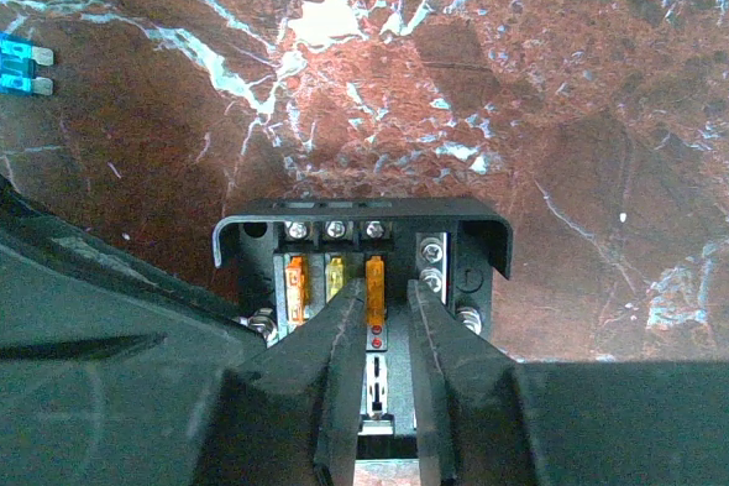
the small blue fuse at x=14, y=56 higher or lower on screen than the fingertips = Higher.
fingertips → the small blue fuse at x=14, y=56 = 13.5 centimeters.
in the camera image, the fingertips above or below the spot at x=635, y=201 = Below.
